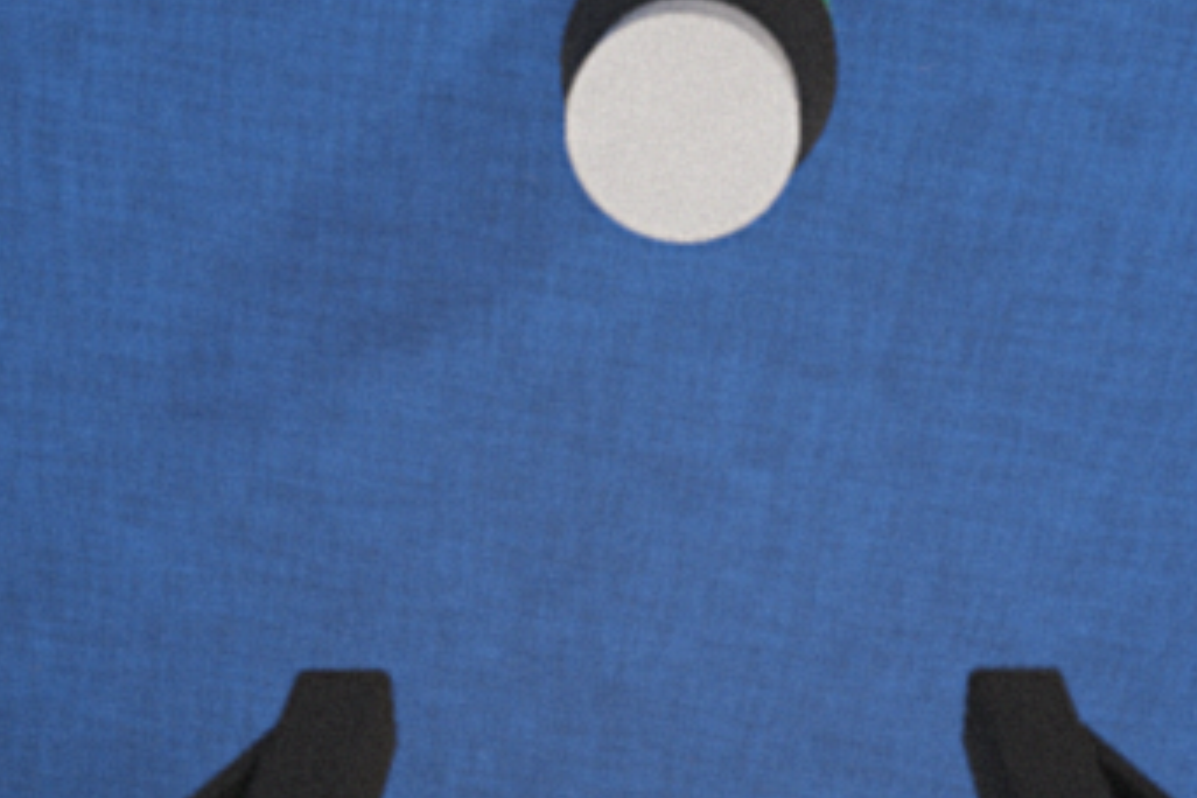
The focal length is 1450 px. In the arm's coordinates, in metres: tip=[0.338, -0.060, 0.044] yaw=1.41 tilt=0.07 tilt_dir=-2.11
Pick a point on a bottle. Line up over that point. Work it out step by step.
Bottle: pixel (694, 68)
Spot straight below the gripper: (737, 195)
Offset right in the picture ≈ -0.005 m
Offset up in the picture ≈ 0.025 m
Picture right, in the arm's axes = (cos(yaw), sin(yaw)) = (cos(1.41), sin(1.41)) = (0.160, 0.987)
Picture up, in the arm's axes = (-sin(yaw), cos(yaw)) = (-0.987, 0.160)
Move = offset right * picture right + offset up * picture up = -0.005 * (0.160, 0.987) + 0.025 * (-0.987, 0.160) = (-0.025, -0.001) m
Goal = tip + move = (0.338, -0.060) + (-0.025, -0.001) = (0.313, -0.061) m
Distance to move = sqrt((-0.025)^2 + (-0.001)^2) = 0.025 m
Lined up to begin with (within 0.02 m)? 0.025 >= 0.02, so no
